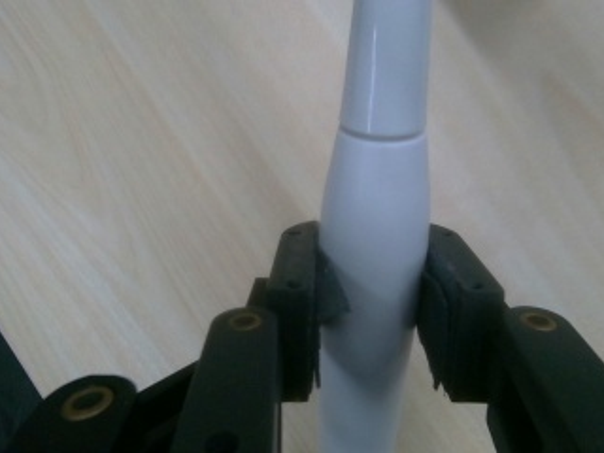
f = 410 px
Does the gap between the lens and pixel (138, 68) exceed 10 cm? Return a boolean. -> True
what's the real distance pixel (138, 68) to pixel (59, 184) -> Around 6.3 cm.
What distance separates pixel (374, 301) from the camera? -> Around 8.6 cm.
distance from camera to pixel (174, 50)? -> Around 18.9 cm.
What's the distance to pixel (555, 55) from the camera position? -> Around 17.6 cm.
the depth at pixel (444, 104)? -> Around 17.8 cm.
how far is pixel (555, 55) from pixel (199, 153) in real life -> Around 16.6 cm.
